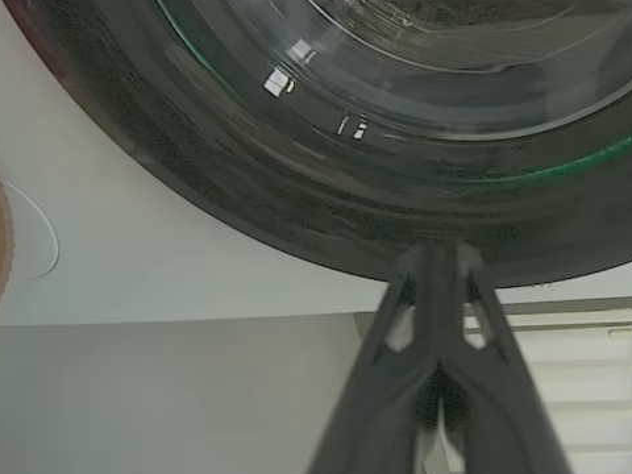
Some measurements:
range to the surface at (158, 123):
40.5 centimetres
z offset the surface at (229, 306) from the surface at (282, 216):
12.3 centimetres
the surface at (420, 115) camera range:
41.2 centimetres
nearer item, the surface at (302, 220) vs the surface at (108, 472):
the surface at (302, 220)
